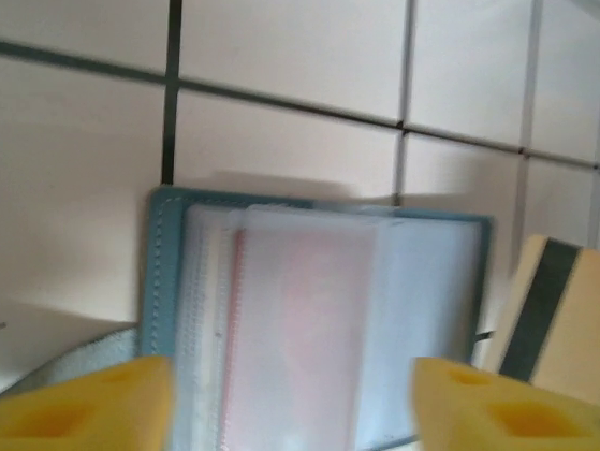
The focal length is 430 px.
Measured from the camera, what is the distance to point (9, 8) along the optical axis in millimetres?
98

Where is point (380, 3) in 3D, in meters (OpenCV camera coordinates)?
(0.032, -0.087, 0.167)

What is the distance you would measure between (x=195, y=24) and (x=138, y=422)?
10.8 centimetres

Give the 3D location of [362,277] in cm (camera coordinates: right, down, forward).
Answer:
(2.4, 2.1, 16.9)

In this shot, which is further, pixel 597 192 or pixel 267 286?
pixel 597 192

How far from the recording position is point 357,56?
6.41 inches

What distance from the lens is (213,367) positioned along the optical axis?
0.425ft

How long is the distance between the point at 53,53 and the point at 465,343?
214 mm

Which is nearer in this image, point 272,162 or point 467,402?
point 467,402

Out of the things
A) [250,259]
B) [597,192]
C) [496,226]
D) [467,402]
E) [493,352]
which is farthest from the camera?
[597,192]

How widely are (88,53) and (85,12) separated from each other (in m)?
0.01

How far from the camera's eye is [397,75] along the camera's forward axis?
176mm

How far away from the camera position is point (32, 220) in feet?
0.35

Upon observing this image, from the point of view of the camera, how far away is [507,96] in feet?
0.73

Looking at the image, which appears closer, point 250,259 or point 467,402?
point 467,402

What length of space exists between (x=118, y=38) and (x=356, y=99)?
0.09m

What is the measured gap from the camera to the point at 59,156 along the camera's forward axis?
4.23 inches

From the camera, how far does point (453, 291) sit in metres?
0.21

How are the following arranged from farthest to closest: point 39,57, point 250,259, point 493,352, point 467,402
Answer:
point 493,352
point 250,259
point 39,57
point 467,402

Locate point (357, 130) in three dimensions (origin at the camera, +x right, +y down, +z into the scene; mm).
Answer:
(22, -37, 166)

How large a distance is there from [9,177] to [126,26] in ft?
0.17

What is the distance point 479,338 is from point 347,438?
3.86 inches

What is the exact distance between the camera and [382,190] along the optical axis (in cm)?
17.6
